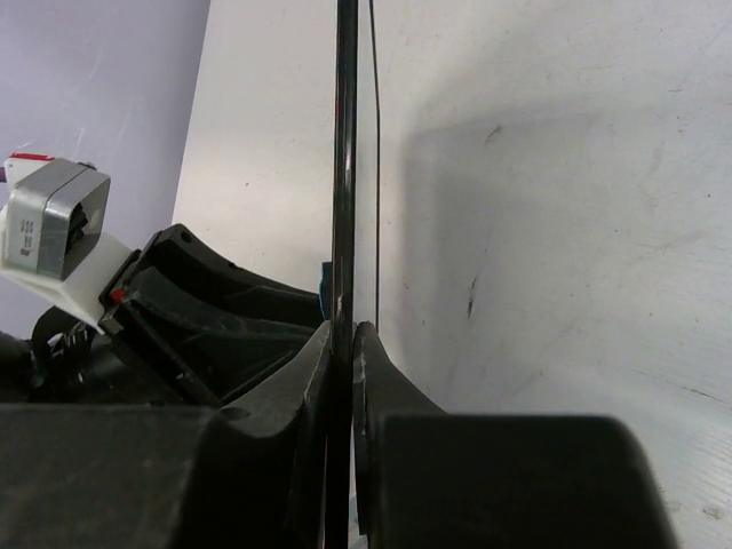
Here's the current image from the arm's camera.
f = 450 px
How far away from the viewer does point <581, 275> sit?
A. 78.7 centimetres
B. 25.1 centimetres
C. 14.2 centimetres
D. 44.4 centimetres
B
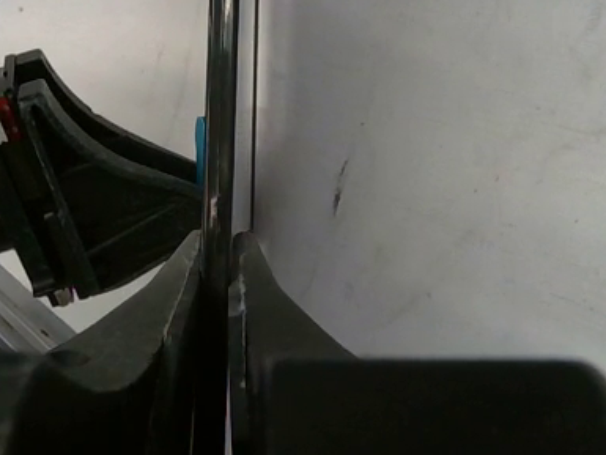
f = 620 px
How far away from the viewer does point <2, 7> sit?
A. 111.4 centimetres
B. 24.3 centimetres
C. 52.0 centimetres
C
